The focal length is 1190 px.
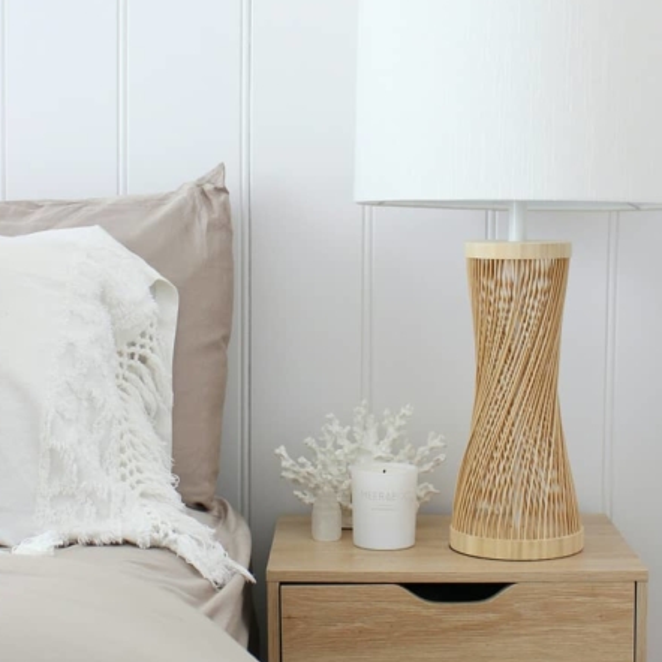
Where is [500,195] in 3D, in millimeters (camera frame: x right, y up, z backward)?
(195, 155, -1381)

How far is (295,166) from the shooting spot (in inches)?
71.2

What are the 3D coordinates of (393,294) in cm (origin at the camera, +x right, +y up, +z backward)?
(9, 6, -182)

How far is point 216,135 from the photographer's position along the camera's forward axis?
5.92 feet

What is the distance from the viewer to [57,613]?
0.86 metres

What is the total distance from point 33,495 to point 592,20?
0.83m

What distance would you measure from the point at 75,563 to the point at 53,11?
1023 mm

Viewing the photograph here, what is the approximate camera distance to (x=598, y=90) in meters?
1.39

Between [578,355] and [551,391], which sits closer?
[551,391]

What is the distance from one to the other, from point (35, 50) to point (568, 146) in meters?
0.86

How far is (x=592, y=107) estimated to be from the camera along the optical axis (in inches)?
54.7

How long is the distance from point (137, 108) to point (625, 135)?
76 cm

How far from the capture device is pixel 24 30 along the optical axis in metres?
1.81

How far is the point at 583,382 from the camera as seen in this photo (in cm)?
182

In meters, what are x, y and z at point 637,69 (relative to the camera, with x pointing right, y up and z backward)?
(0.36, 0.30, -1.41)

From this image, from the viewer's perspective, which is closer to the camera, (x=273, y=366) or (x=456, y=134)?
(x=456, y=134)

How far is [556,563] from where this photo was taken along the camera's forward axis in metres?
1.48

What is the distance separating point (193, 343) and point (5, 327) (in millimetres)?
349

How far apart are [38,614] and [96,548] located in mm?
439

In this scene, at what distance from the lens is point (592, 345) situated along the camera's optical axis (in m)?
1.82

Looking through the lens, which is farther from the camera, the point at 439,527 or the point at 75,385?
the point at 439,527
